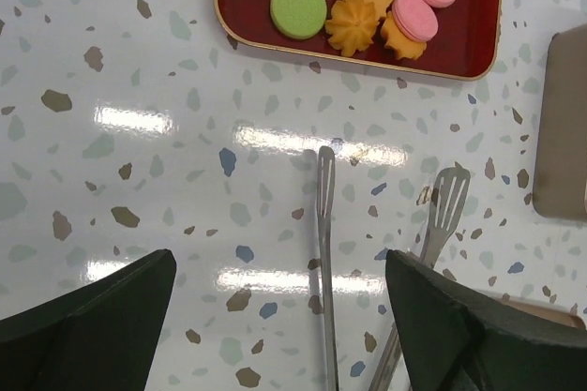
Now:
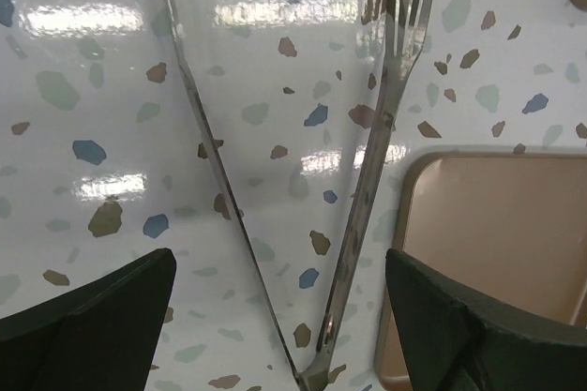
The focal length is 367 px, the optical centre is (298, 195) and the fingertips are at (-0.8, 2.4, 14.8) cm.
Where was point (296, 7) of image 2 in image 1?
[382, 190]
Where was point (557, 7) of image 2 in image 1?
[527, 212]
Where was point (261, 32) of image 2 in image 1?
[360, 200]
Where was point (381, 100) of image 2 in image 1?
[424, 252]
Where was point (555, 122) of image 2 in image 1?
[529, 282]
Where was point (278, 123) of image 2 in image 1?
[359, 255]
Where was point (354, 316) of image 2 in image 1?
out of view
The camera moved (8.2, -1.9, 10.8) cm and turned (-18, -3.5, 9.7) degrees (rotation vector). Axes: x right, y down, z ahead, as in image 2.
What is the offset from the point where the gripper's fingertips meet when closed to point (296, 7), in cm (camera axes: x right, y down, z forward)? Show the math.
In image 1: (382, 190)
Lens distortion: small
Corrected for the turn = (382, 190) rotated by (18, 3.5, -9.7) degrees = (400, 52)
Disparity in x = 400 - 296 = 104 px
Pixels from centre = 400 - 298 = 102 px
Depth = (focal length · move right - pixels from centre · move ahead) / disparity = (367 · 8.2 - 102 · 10.8) / 104 = (3009.4 - 1101.6) / 104 = 1907.8 / 104 = 18.3 cm
Right of the camera = (x - centre x) · depth / focal length = (296 - 298) · 18.3 / 367 = -0.1 cm
Down from the camera = (y - centre y) · depth / focal length = (7 - 195) · 18.3 / 367 = -9.4 cm
Offset = (right, down, depth) - fingertips = (-0.1, -9.4, 18.3) - (-0.8, 2.4, 14.8) = (0.7, -11.8, 3.5) cm
Between the fingers? no
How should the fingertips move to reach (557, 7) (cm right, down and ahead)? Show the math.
In image 1: (527, 212)
Lens distortion: small
Corrected for the turn = (527, 212) rotated by (18, 3.5, -9.7) degrees = (562, 47)
Disparity in y = 47 - 7 = 40 px
Pixels from centre = 47 - 195 = -148 px
Depth = (focal length · move down - pixels from centre · move ahead) / disparity = (367 · (-1.9) - (-148) · 10.8) / 40 = (-697.3 - (-1598.4)) / 40 = 901.1 / 40 = 22.5 cm
Right of the camera ≈ 16.1 cm
Down from the camera ≈ -11.6 cm
Offset = (right, down, depth) - fingertips = (16.1, -11.6, 22.5) - (-0.8, 2.4, 14.8) = (16.9, -14.0, 7.7) cm
Between the fingers? no
